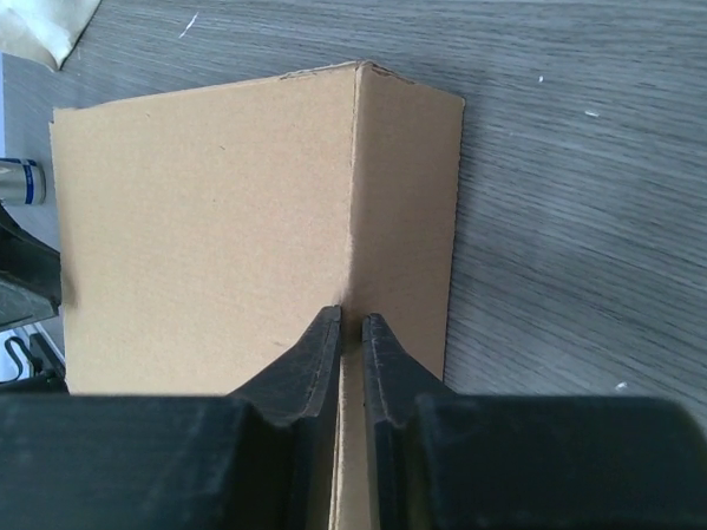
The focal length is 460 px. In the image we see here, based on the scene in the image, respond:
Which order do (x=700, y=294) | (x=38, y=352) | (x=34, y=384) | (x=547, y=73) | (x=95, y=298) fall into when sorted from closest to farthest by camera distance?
(x=700, y=294) → (x=547, y=73) → (x=95, y=298) → (x=34, y=384) → (x=38, y=352)

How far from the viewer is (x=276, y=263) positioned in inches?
6.35

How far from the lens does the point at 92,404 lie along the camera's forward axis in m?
0.03

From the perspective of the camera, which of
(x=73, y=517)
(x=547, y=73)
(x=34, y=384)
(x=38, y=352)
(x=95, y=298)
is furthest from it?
(x=38, y=352)

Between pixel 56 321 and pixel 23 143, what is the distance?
0.21 meters

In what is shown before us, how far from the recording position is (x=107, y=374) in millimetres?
273

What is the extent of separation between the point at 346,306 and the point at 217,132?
8.7 cm

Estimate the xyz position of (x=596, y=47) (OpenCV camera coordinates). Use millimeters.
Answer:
(78, -70, 146)

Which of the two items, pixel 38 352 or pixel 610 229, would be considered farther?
pixel 38 352

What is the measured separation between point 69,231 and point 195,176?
154 millimetres

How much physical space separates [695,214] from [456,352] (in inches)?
3.85

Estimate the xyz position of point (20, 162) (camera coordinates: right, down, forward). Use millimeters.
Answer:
(-363, -112, 502)

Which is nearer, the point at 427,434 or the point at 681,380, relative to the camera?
the point at 427,434

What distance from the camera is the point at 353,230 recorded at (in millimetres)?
139

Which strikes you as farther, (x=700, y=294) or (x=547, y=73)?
(x=547, y=73)

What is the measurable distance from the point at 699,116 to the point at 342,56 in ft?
0.48

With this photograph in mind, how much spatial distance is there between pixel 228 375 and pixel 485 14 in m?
0.17

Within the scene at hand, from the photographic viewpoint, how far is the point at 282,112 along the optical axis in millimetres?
153

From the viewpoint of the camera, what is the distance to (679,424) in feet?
0.11

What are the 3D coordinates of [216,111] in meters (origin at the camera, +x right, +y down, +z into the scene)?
(-0.052, -0.058, 0.176)

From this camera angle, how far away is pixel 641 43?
13.8 centimetres

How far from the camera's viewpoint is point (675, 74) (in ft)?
0.44

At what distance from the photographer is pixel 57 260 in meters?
0.34
